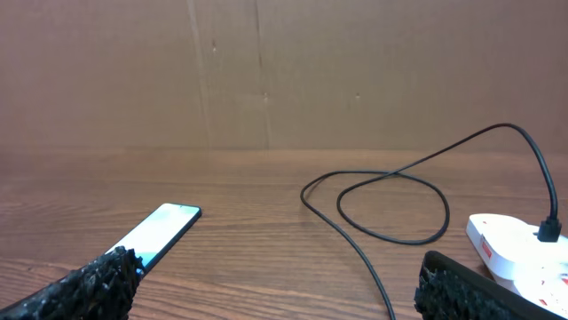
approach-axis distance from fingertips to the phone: 0.25 m
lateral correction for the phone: Left
